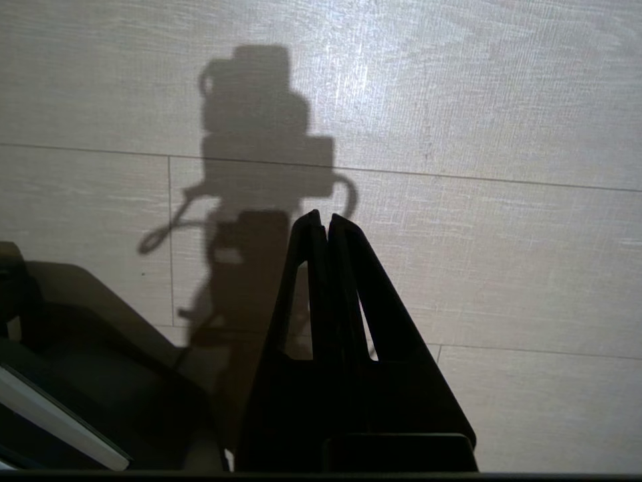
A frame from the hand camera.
Of pixel column 297, row 55 and the pale plank floor seen at column 532, row 235, is the latter farther from the camera?
Yes.

How far away does pixel column 578, row 86 sit from the point where this was shot, in inches?
~16.5 in.

I'd like the distance from the camera to pixel column 188, row 416. Use inches.
~18.6 in.

Give the depth of pixel column 29, row 42 relative to the camera. Use inches.
~15.0 in.

Please compare pixel column 237, row 127 and pixel column 570, row 358 and say which is nearer to the camera.
Pixel column 237, row 127.

What's the distance to pixel column 170, row 171 from the camera position, in inches?
~16.9 in.

